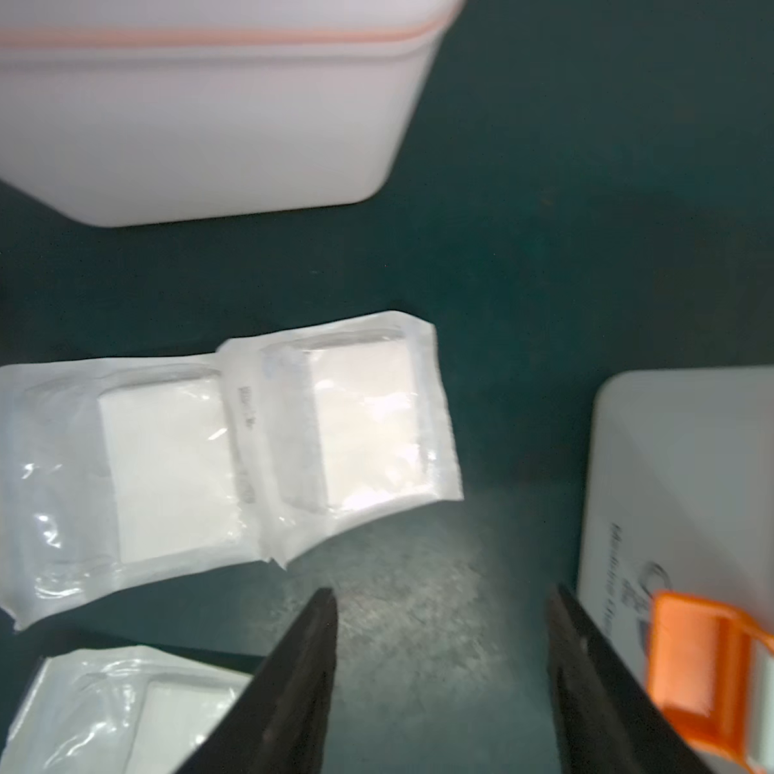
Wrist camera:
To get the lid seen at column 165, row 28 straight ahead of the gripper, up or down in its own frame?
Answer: To aim directly at the lid seen at column 165, row 28, the end effector must shift, in its own frame, up.
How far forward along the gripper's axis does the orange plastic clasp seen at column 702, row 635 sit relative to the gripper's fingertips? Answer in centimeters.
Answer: Close to 3.6 centimeters.
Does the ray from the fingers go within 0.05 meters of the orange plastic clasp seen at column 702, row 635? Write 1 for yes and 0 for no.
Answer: 0
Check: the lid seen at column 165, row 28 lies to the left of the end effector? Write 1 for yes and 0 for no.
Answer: 1
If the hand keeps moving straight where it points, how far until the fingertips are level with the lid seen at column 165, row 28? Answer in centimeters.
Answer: Roughly 4.2 centimeters.
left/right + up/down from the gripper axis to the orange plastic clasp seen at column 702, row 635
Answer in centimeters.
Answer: Move the gripper 9.3 centimeters right and 5.9 centimeters down.
